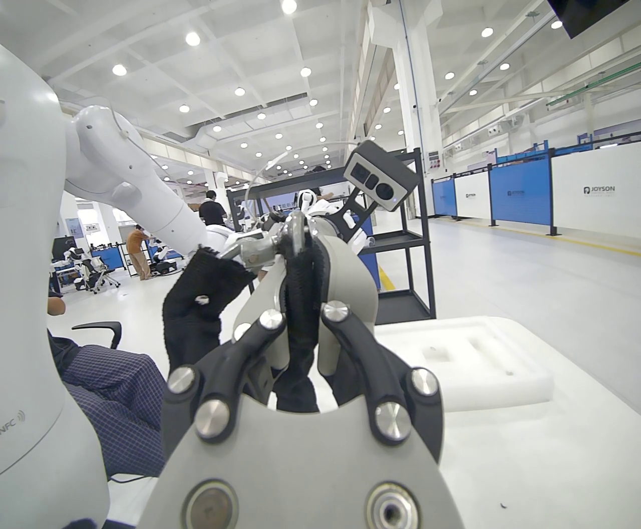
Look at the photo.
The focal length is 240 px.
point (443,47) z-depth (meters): 4.33
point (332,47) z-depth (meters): 4.58
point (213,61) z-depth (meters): 4.47
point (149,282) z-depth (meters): 4.89
